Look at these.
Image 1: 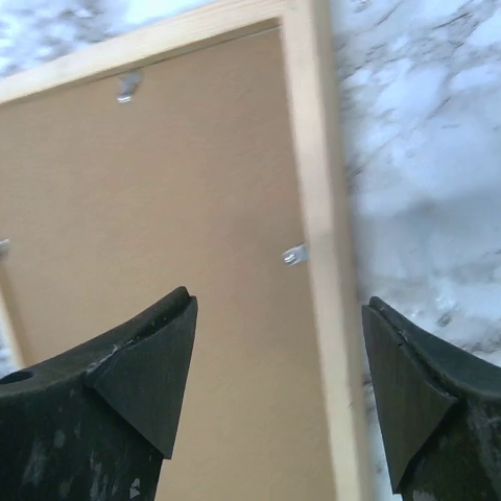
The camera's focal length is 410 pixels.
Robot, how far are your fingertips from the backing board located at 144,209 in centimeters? 15.7
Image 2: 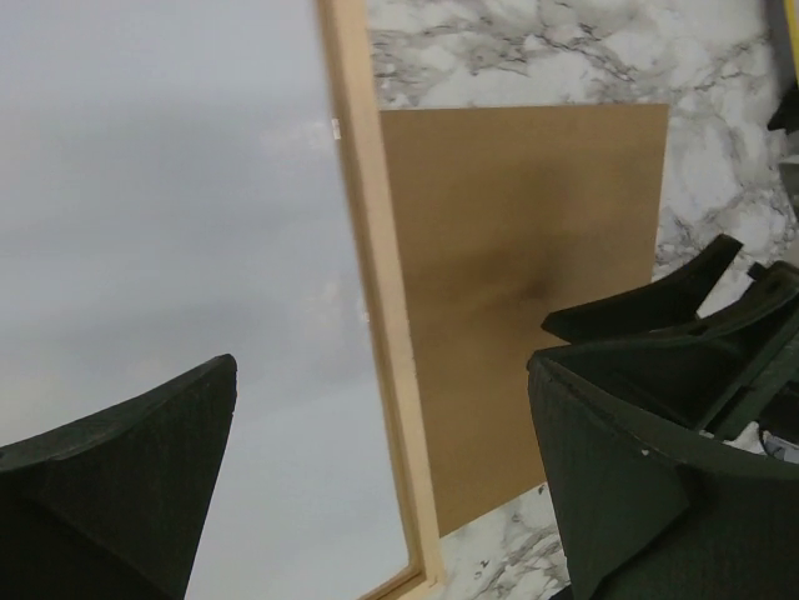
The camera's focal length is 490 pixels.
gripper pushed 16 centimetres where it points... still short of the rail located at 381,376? no
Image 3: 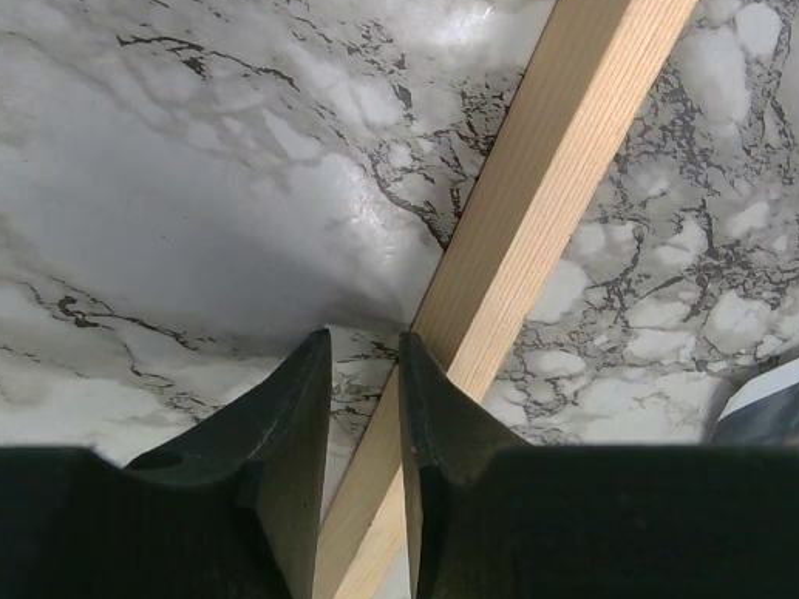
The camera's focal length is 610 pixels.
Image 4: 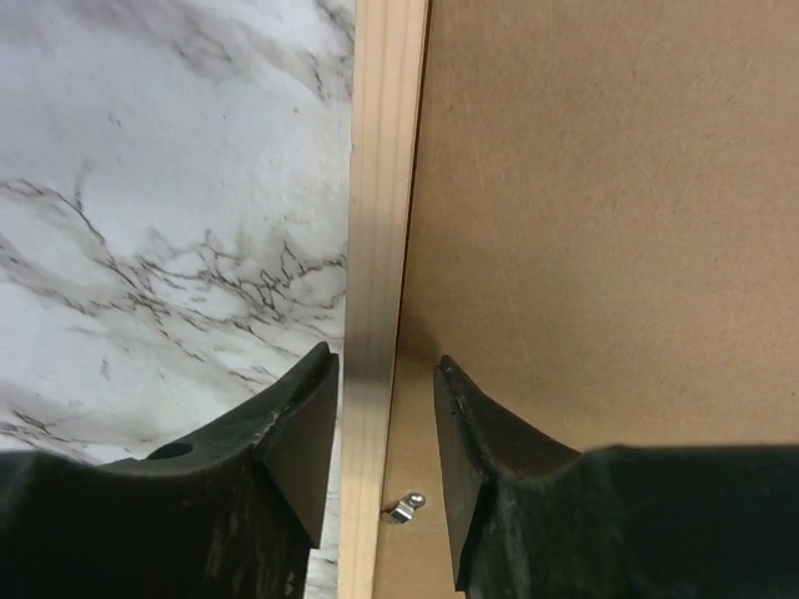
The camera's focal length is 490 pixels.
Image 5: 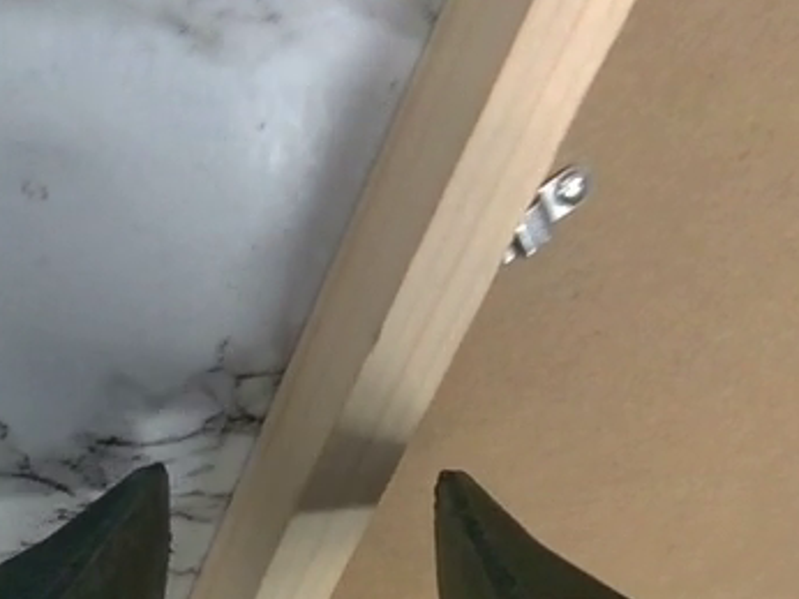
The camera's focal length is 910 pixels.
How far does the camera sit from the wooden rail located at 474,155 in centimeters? 11.9
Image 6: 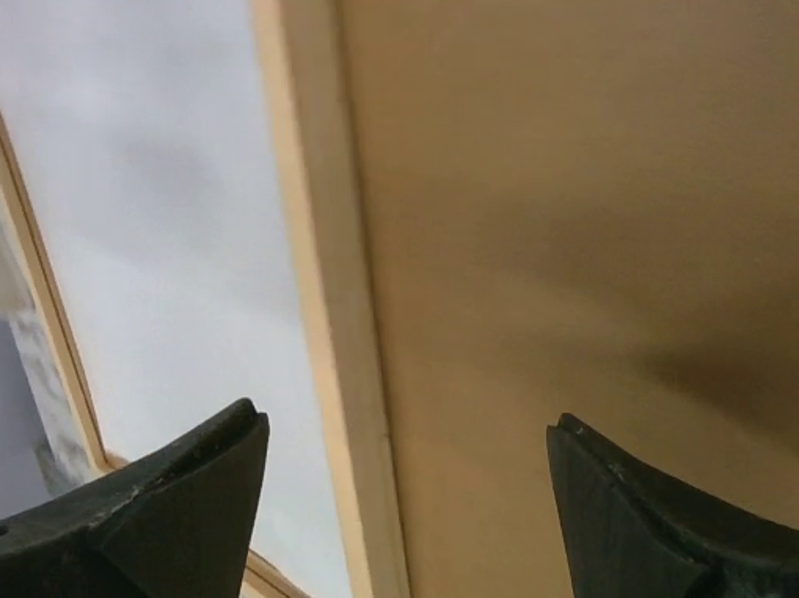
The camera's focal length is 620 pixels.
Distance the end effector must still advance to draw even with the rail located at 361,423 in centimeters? 5.0
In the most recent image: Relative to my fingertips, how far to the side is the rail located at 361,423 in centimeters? left 2.0
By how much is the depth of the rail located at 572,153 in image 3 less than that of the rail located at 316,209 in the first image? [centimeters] 8.8
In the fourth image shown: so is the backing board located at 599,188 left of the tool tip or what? no
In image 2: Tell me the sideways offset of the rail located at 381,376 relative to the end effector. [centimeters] left 0.7
